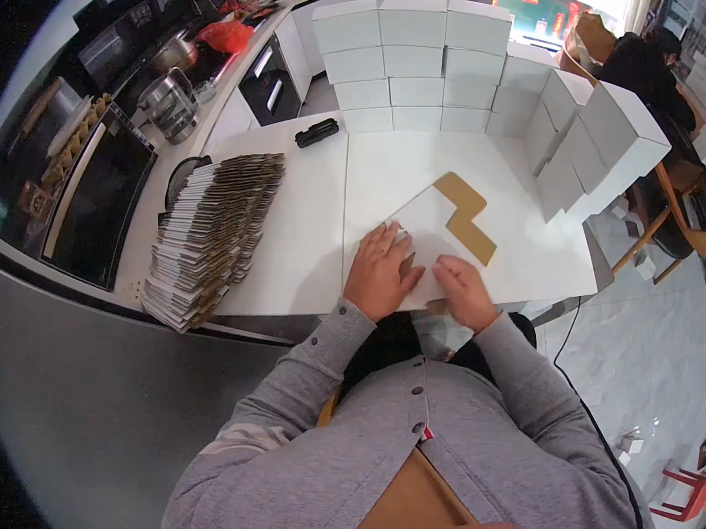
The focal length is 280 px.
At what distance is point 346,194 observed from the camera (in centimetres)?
58.8

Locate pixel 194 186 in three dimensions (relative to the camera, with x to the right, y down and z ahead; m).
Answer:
(-0.332, -0.159, 0.490)

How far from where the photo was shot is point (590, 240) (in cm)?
74.3

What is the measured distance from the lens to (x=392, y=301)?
46.0cm

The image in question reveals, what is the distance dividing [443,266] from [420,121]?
40.7cm

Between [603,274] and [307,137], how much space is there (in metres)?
1.037

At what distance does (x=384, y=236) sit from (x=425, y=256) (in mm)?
85

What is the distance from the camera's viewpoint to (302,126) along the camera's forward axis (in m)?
0.656

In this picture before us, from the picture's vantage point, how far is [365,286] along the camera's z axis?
17.73 inches

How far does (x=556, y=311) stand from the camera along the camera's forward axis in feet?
2.519

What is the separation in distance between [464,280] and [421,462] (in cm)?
26.5

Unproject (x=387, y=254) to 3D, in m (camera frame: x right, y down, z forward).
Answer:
(0.059, -0.017, 0.476)

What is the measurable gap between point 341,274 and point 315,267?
56 millimetres

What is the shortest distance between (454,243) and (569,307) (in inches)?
22.57

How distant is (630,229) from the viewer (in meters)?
1.210

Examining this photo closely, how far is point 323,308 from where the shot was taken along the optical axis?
1.668 feet

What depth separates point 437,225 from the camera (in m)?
0.522

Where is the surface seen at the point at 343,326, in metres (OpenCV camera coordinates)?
(-0.016, 0.097, 0.429)
